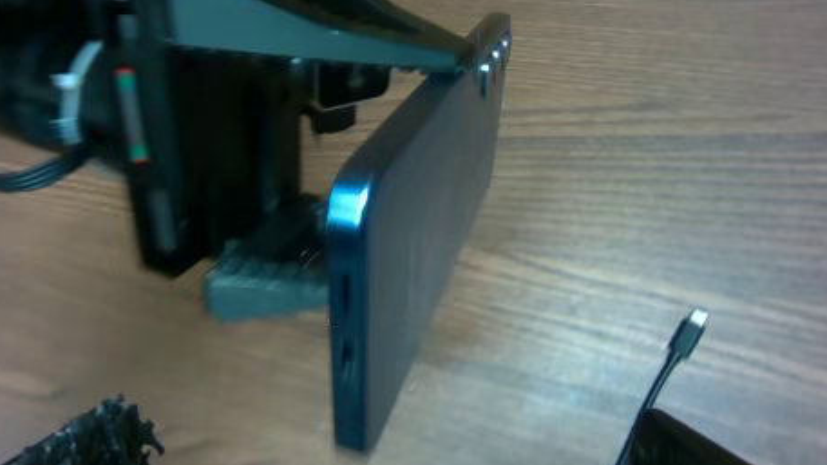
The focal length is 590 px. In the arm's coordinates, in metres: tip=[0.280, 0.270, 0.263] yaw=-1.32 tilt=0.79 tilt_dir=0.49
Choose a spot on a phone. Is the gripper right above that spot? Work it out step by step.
Phone: pixel (409, 187)
Spot straight below the gripper: (503, 430)
Error right in the image: about 0.000 m
Error up in the image: about 0.049 m
Image right, in the arm's axes = (cos(yaw), sin(yaw)) = (cos(-1.32), sin(-1.32)) = (0.248, -0.969)
Image up, in the arm's axes = (-sin(yaw), cos(yaw)) = (0.969, 0.248)
Move = error right * image right + error up * image up = 0.000 * (0.248, -0.969) + 0.049 * (0.969, 0.248) = (0.047, 0.012) m
Goal = tip + move = (0.280, 0.270) + (0.047, 0.012) = (0.327, 0.282) m
Length of the move = sqrt(0.047^2 + 0.012^2) = 0.049 m
Lined up (within 0.02 m)? 0.049 >= 0.02, so no
